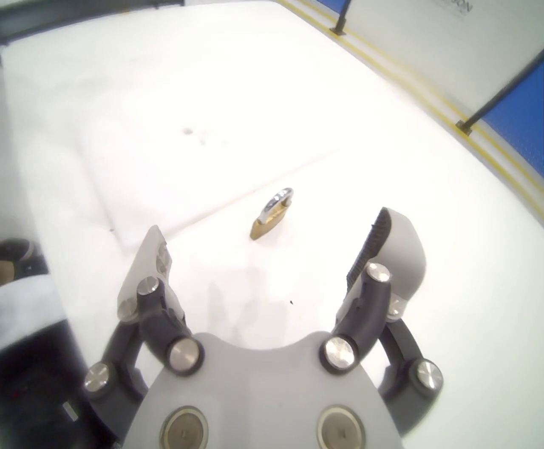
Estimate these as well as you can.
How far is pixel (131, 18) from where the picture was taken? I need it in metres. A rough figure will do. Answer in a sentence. It's 0.35 m away.
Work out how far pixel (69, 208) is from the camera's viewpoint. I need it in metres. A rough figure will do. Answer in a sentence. It's about 0.19 m away.
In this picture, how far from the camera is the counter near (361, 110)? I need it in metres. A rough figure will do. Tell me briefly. Somewhere near 0.34 m.
